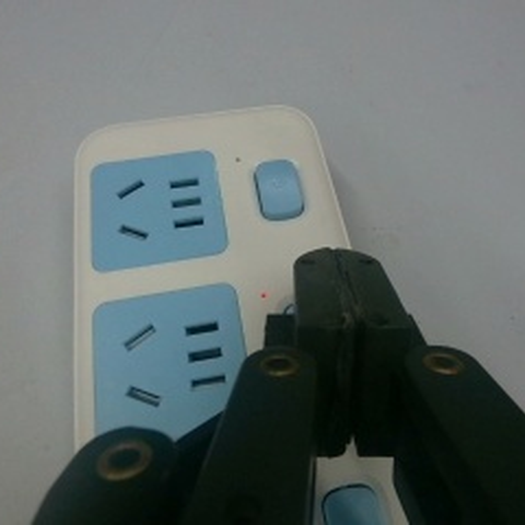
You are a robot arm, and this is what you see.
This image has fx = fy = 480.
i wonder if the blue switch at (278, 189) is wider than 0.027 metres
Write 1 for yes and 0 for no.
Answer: 0
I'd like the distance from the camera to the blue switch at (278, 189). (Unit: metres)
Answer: 0.127 metres
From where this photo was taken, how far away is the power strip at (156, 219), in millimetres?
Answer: 123 millimetres
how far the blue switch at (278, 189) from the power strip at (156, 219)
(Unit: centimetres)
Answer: 3.3 centimetres
